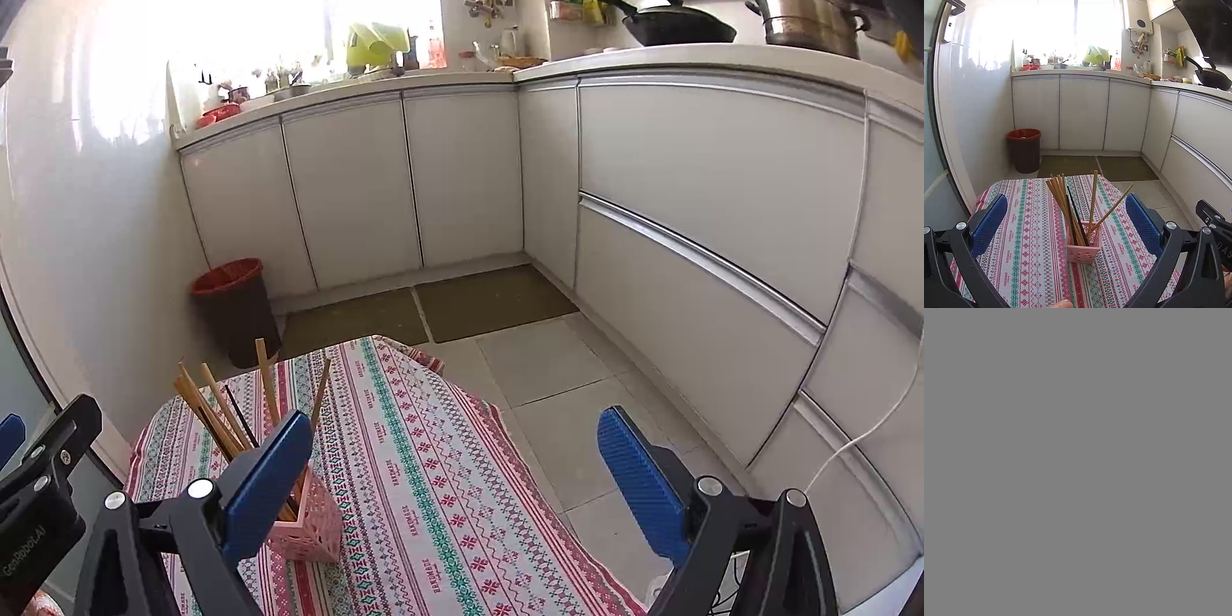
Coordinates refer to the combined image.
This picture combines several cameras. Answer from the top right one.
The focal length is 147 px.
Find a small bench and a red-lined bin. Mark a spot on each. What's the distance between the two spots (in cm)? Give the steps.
Small bench: pixel (1025, 239), depth ~ 36.9 cm
Red-lined bin: pixel (1023, 150), depth ~ 105.1 cm
Difference across the image ~ 34.7 cm
Depth difference = 105.1 - 36.9 = 68.2 cm
Distance = sqrt(difference across the image**2 + depth difference**2) = sqrt(34.7**2 + 68.2**2) = 76.5 cm
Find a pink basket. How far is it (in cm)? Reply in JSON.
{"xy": [1083, 249], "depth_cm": 26.3}
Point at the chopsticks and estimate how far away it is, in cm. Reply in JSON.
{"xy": [1067, 208], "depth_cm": 29.6}
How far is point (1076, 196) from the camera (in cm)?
54.3
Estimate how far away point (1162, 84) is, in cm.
87.0
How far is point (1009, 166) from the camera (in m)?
1.165
